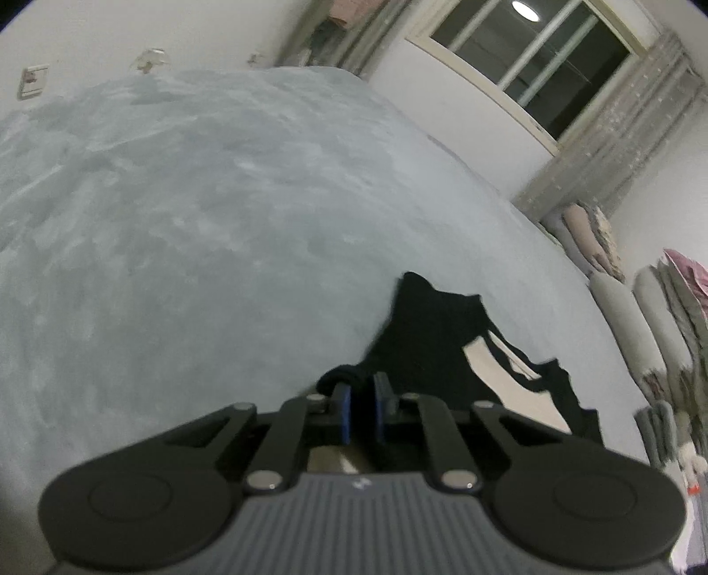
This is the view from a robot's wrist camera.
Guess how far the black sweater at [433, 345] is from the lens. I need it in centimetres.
23.9 centimetres or so.
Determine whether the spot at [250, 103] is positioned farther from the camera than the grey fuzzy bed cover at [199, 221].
Yes.
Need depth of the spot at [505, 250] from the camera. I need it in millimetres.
It's about 615 millimetres away.
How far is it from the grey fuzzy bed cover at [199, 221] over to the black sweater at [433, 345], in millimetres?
184 millimetres or so.
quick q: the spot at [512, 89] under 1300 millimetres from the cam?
No.
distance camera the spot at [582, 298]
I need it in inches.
It's roughly 35.6 inches from the lens.
